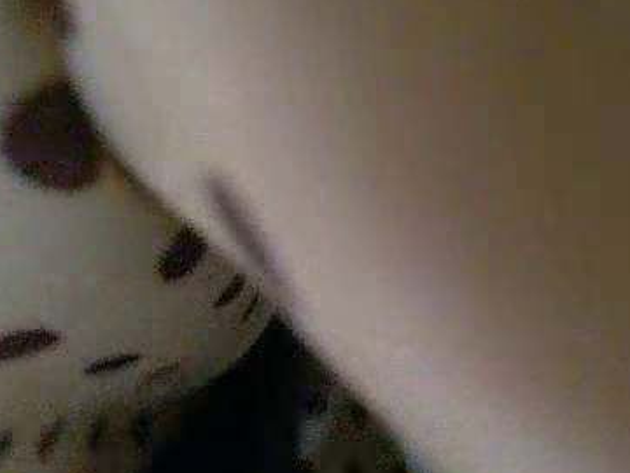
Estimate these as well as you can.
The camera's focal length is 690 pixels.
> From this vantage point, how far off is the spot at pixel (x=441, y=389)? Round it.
roughly 2 inches
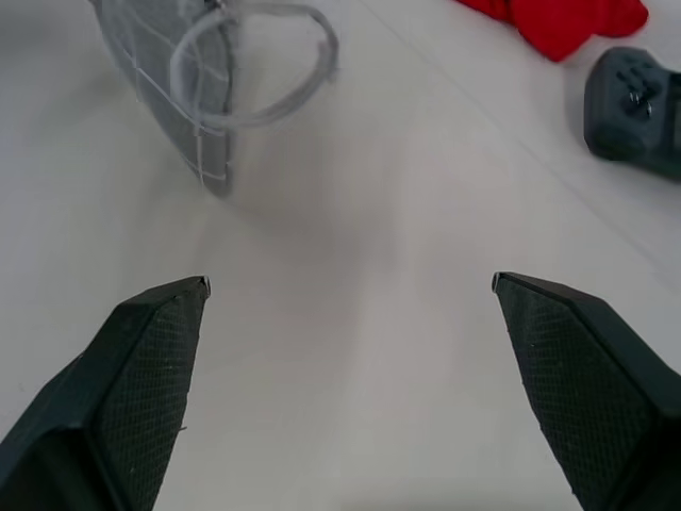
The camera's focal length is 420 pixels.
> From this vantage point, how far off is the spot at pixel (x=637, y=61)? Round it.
roughly 13 inches
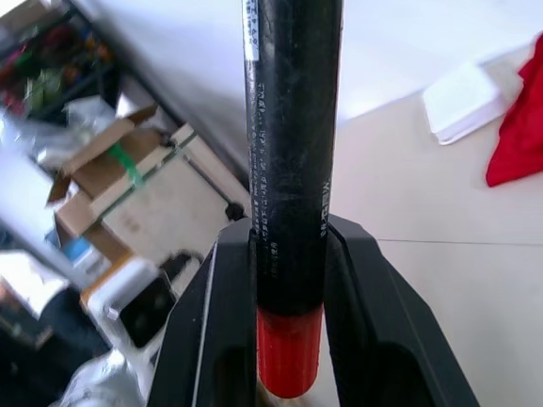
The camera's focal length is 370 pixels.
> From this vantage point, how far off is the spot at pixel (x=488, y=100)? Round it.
roughly 17 inches
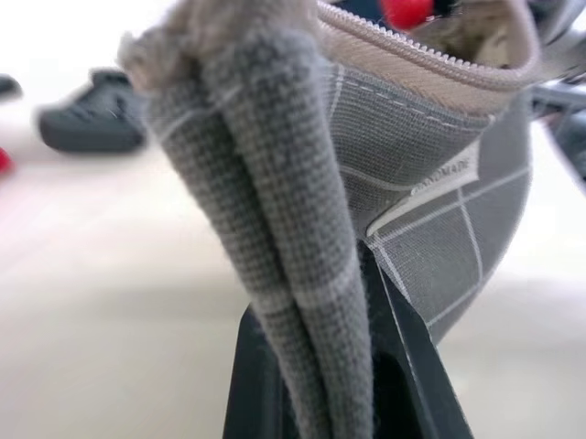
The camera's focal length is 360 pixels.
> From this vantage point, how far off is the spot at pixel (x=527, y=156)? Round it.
roughly 5 inches
